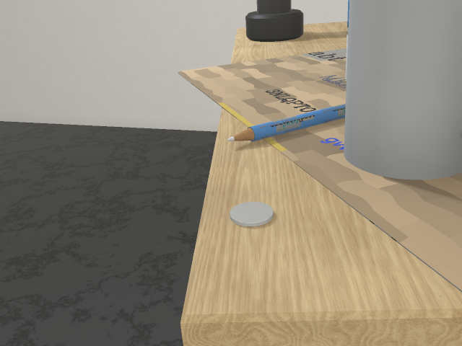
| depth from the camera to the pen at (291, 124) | 310 millimeters. |
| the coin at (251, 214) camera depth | 215 millimeters. |
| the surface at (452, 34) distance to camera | 210 millimeters. |
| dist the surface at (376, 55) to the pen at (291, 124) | 92 millimeters. |
